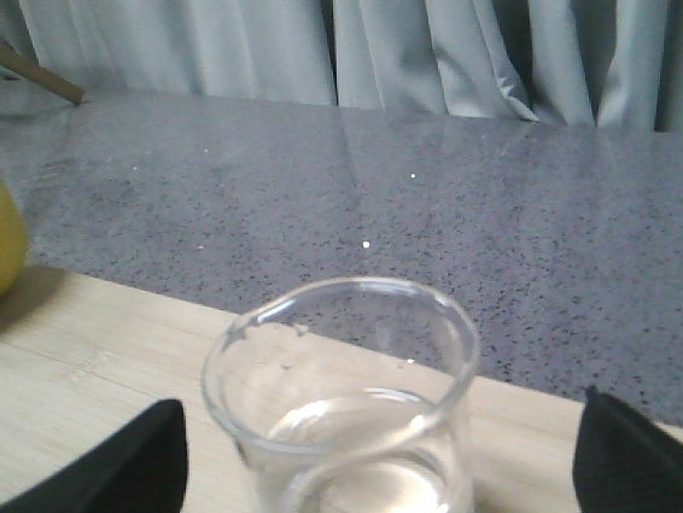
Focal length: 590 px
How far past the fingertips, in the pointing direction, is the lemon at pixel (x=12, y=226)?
approximately 14.2 cm
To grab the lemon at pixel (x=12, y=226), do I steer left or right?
left
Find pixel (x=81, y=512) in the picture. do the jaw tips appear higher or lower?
higher
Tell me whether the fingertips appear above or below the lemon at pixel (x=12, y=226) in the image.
below
